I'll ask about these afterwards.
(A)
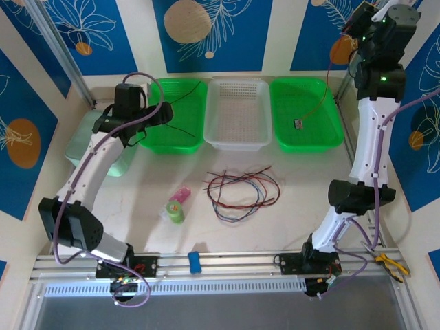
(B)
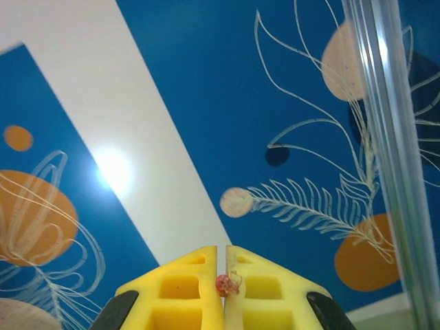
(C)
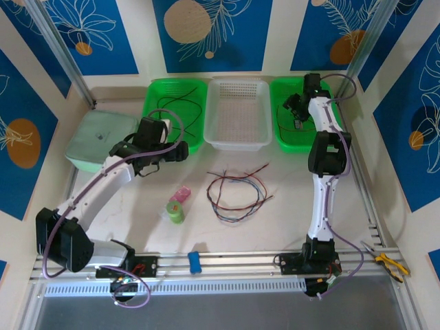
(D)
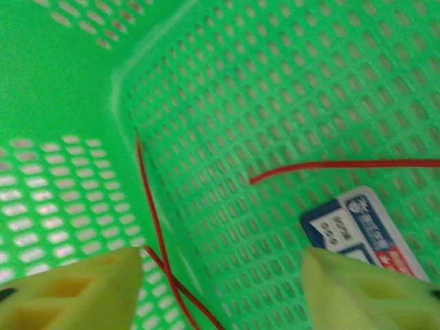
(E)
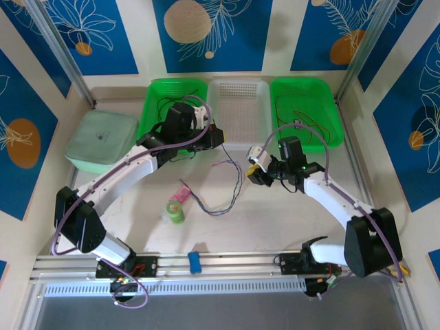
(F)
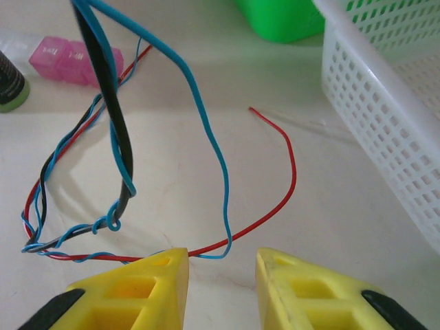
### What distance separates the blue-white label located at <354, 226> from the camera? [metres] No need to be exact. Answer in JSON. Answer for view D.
{"answer_m": 0.12}

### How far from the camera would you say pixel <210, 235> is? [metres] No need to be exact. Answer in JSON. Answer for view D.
{"answer_m": 0.15}

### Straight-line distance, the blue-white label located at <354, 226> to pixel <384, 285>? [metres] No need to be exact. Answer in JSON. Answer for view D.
{"answer_m": 0.05}

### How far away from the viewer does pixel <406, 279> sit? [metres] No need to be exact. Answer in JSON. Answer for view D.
{"answer_m": 0.07}

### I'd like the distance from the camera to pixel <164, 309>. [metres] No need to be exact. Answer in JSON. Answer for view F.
{"answer_m": 0.06}

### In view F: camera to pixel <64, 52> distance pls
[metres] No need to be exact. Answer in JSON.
{"answer_m": 0.27}

